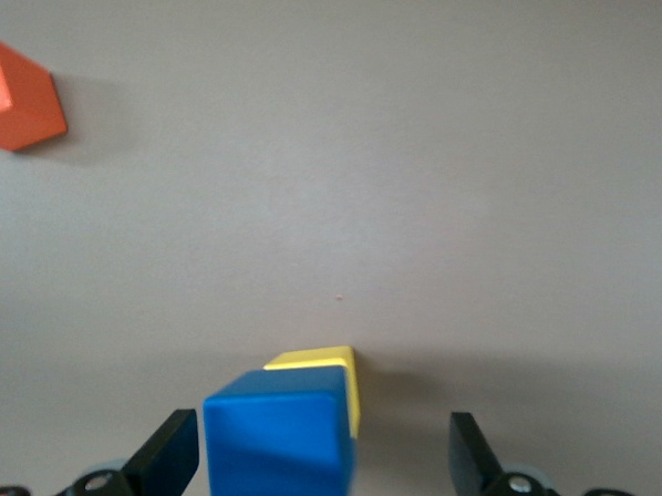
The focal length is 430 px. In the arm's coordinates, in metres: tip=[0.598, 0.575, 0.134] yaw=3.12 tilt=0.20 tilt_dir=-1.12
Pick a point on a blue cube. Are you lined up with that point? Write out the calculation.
Blue cube: at (279, 461)
Going straight down, the gripper lands at: (328, 423)
Gap right in the picture ≈ -0.016 m
Gap up in the picture ≈ -0.009 m
Picture right, in the arm's axes = (cos(yaw), sin(yaw)) = (cos(3.12), sin(3.12)) = (-1.000, 0.022)
Picture up, in the arm's axes = (-sin(yaw), cos(yaw)) = (-0.022, -1.000)
Move = gap right × picture right + gap up × picture up = -0.016 × (-1.000, 0.022) + (-0.009) × (-0.022, -1.000) = (0.016, 0.009) m
New position = tip + move = (0.598, 0.575) + (0.016, 0.009) = (0.614, 0.584) m
Distance to move = √(0.016² + 0.009²) = 0.018 m
Lined up (within 0.02 m)? 0.018 < 0.02, so yes
